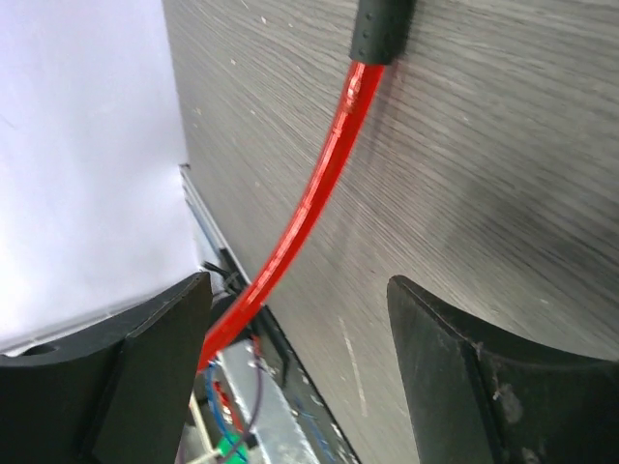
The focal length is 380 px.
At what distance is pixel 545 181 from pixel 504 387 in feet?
0.235

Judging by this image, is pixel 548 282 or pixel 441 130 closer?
pixel 548 282

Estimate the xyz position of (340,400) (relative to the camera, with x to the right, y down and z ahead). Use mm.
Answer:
(30, 136, 313)

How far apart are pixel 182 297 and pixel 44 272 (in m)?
0.684

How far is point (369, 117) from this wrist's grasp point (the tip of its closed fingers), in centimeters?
8.2

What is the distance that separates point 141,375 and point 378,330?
0.160 m

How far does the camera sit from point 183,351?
115 millimetres

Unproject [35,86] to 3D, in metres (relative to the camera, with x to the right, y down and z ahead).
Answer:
(-0.348, -0.194, 0.485)

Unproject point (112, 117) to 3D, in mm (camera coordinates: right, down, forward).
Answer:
(-280, -174, 551)

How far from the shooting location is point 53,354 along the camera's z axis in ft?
0.223

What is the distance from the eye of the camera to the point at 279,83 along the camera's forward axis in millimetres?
243

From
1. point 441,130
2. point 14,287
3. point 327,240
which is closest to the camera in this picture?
point 441,130

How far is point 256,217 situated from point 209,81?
145mm

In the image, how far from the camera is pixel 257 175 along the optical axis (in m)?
0.333

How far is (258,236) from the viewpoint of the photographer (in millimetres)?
383

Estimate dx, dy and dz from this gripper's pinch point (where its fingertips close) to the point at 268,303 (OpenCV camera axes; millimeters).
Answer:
(-38, 57, 275)

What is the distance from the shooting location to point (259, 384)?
0.586m

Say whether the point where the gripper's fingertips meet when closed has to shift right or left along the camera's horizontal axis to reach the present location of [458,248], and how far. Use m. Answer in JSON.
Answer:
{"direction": "right", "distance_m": 0.063}

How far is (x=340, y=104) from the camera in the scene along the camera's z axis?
0.162m

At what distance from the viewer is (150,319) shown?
0.095 metres

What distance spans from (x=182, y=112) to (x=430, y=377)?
0.530m

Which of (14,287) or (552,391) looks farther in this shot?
(14,287)

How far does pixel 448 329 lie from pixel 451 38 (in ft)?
0.310

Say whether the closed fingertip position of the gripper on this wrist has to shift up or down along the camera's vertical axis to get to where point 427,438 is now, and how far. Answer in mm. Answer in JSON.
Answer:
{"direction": "down", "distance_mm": 38}

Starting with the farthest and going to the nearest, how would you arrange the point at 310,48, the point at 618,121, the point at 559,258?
the point at 310,48, the point at 559,258, the point at 618,121

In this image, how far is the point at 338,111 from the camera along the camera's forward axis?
0.163 metres

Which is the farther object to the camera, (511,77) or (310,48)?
(310,48)
